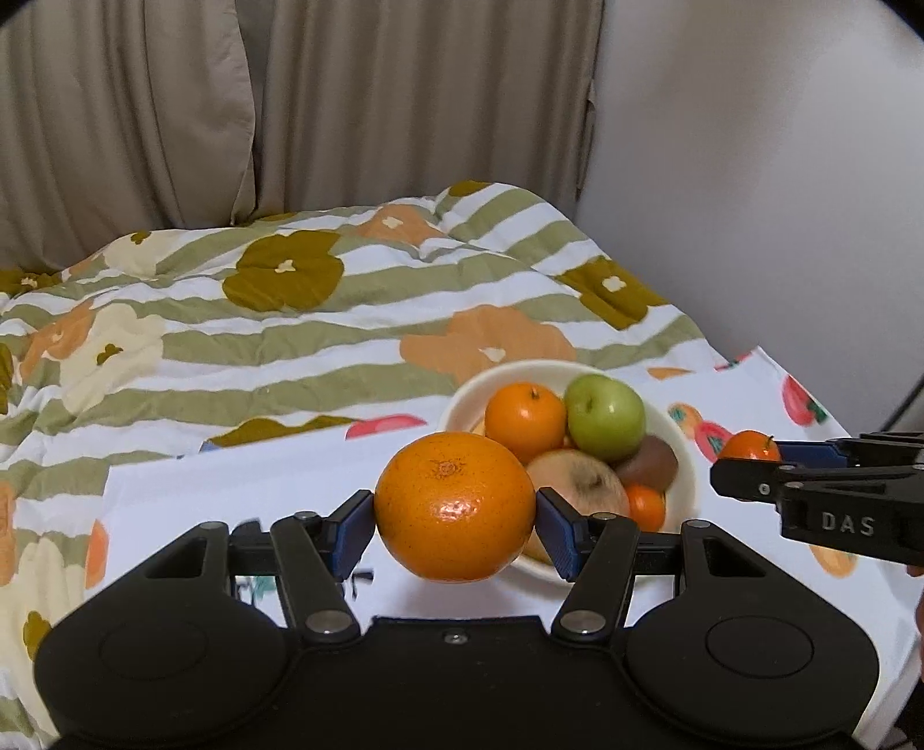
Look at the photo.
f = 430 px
how wide would u say the large orange located at 454,495 is
Use a full sentence.

To fit around the large orange located at 454,495, the fingers should spread 0.054 meters.

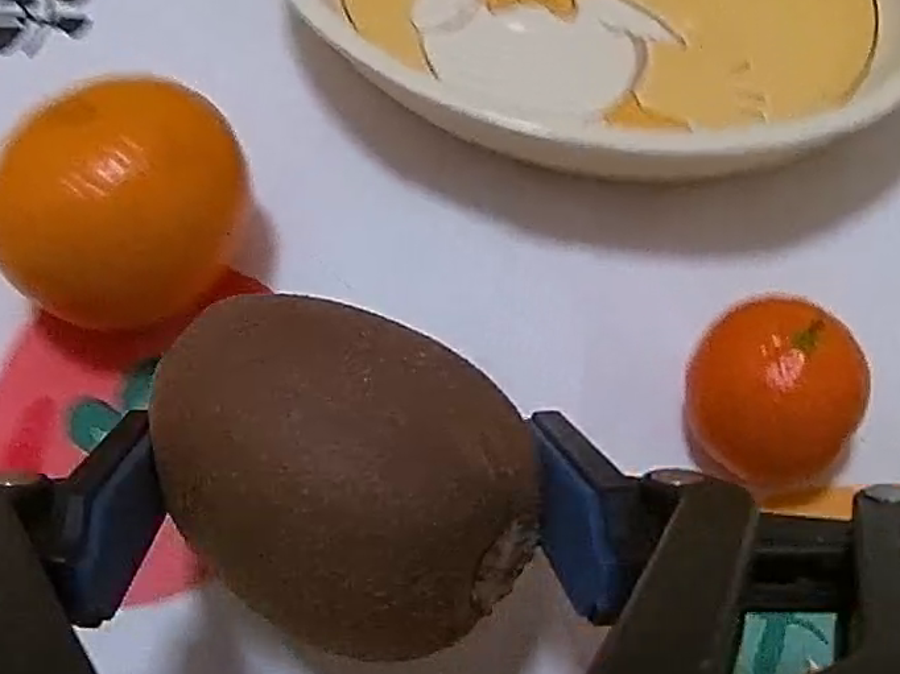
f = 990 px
how wide would u say the brown kiwi is
Use a full sentence.

To fit around the brown kiwi, the fingers should spread 0.056 meters.

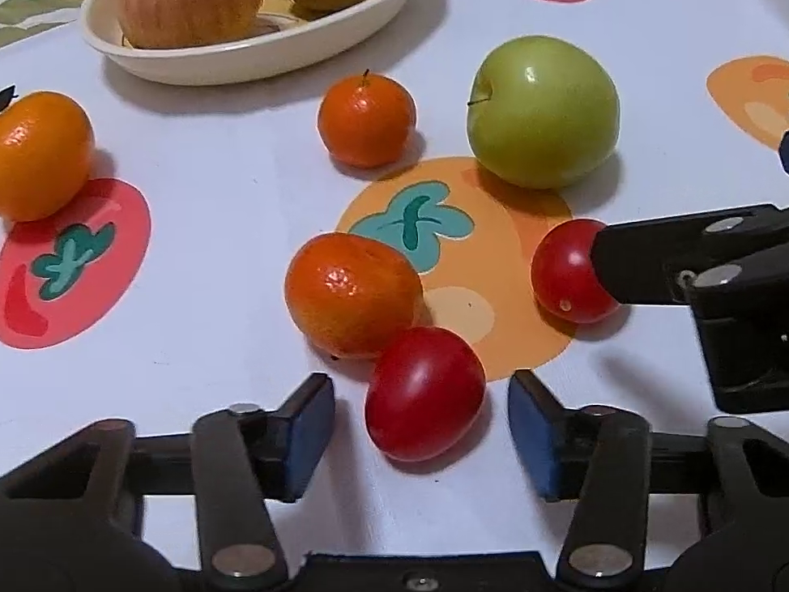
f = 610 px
how wide would u say the red tomato located at 428,380 is
Use a full sentence.

To fit around the red tomato located at 428,380, the fingers should spread 0.033 meters.

